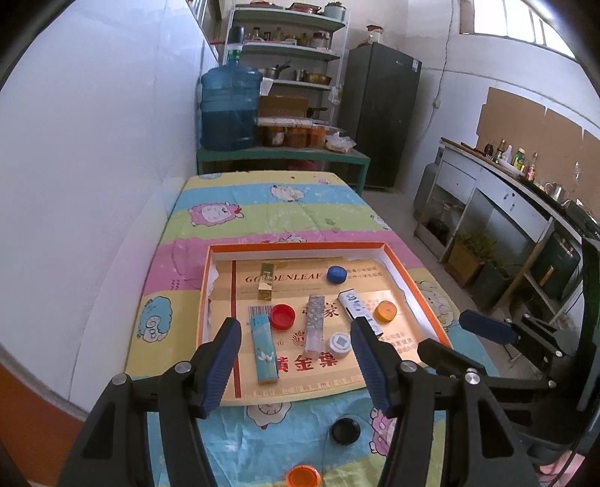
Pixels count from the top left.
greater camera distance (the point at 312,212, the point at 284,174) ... the point at 284,174
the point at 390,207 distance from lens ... 188.7cm
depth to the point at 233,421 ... 17.8cm
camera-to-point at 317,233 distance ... 44.8cm
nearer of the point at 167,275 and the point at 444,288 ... the point at 167,275
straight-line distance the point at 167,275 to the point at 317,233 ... 28.5cm
